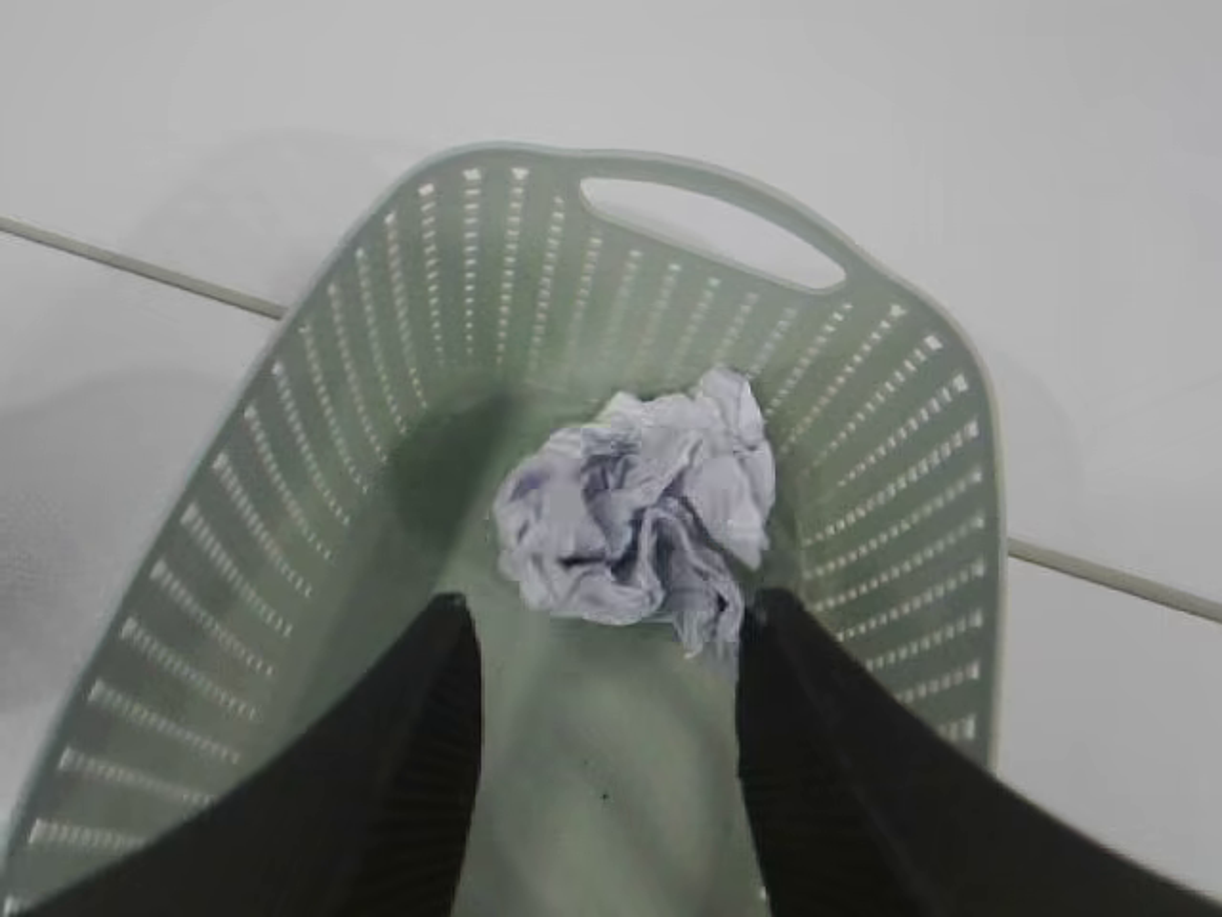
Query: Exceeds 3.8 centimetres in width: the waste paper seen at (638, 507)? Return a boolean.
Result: true
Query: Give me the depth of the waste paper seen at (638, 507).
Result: I'd estimate 23.7 centimetres.
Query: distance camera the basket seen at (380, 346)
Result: Looks like 23.6 centimetres.
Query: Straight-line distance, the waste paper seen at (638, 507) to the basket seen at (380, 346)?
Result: It comes to 7.6 centimetres.
